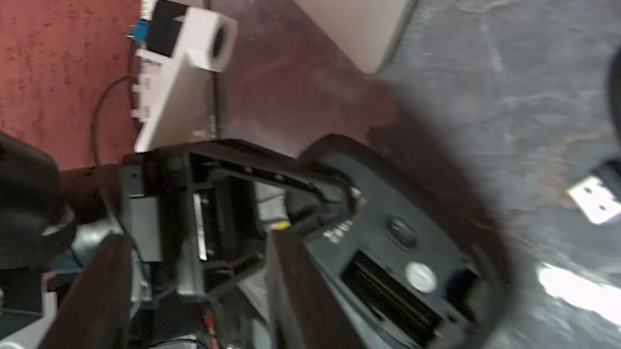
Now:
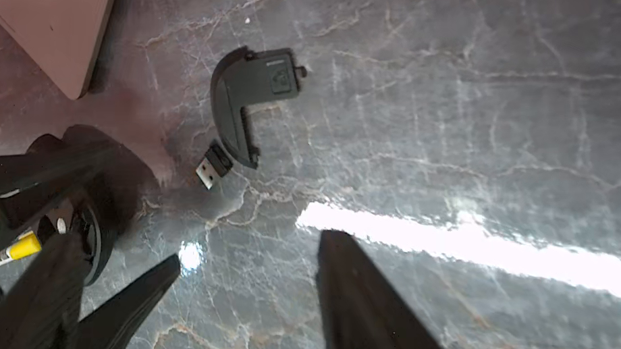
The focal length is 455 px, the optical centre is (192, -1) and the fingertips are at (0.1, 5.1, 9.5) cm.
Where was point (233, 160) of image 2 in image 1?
out of view
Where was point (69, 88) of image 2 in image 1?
[364, 59]
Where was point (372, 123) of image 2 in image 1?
out of view
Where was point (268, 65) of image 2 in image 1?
out of view
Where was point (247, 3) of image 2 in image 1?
out of view
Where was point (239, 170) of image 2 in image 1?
out of view
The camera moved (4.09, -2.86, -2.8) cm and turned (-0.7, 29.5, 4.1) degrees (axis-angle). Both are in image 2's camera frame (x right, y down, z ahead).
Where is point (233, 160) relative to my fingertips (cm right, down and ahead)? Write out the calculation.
Match in image 1: out of view, so can't triangulate
Estimated depth ≈ 23.6 cm
Right of the camera ≈ 2.1 cm
Down from the camera ≈ 7.8 cm
From the fingertips = (right, down, depth) - fingertips = (2.1, 7.8, 23.6) - (0.1, 5.1, 9.5) = (2.0, 2.7, 14.1) cm
If I closed now, would that point be between the fingertips? no
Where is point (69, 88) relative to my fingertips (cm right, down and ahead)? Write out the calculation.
Match in image 1: (364, 59)
Lens distortion: small
Corrected for the turn = (364, 59) rotated by (0.7, -29.5, -4.1) degrees = (125, 47)
Disparity in x = 125 - 69 = 56 px
Pixels from centre = 125 - 192 = -67 px
Depth = (focal length × move right - pixels from centre × move ahead) / disparity = (455 × 4.09 - (-67) × (-2.8)) / 56 = (1860.95 - 187.6) / 56 = 1673.35 / 56 = 29.9 cm
Right of the camera ≈ -8.0 cm
Down from the camera ≈ 5.4 cm
From the fingertips = (right, down, depth) - fingertips = (-8.0, 5.4, 29.9) - (0.1, 5.1, 9.5) = (-8.1, 0.3, 20.4) cm
If I closed now, would that point be between the fingertips? no
